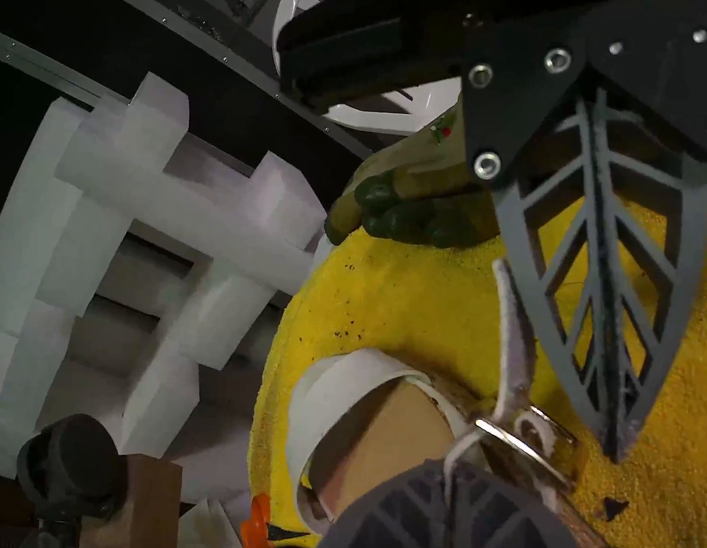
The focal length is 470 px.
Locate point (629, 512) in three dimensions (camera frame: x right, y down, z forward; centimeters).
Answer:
(8.8, 7.6, 12.8)

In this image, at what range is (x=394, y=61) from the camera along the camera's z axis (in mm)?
116

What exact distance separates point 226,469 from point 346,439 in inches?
40.32

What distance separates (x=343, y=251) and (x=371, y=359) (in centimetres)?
12.8

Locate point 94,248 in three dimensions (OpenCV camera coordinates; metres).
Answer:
(-0.420, -0.046, 0.796)

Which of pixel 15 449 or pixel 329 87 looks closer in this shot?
pixel 329 87

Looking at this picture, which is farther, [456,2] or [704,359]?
[704,359]

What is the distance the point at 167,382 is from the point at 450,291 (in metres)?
0.879

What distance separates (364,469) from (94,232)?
72.7 centimetres

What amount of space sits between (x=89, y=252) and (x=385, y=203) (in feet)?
2.327

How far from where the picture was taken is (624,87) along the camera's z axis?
0.078m

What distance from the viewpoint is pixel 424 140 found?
1.043 feet

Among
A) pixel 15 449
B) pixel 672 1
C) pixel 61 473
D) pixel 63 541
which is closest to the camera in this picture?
pixel 672 1

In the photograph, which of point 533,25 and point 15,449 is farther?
point 15,449

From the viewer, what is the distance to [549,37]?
0.280ft

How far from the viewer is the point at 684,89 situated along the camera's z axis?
7.3 centimetres

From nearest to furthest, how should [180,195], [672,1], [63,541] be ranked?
[672,1] < [180,195] < [63,541]

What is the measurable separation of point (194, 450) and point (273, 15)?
2.549 metres

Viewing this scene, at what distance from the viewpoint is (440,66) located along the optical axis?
0.116 m

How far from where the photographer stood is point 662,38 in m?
0.075

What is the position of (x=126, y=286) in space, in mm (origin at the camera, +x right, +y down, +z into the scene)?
(-510, 21, 1102)

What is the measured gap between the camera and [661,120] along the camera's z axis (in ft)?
0.247

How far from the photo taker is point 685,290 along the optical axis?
0.252 feet
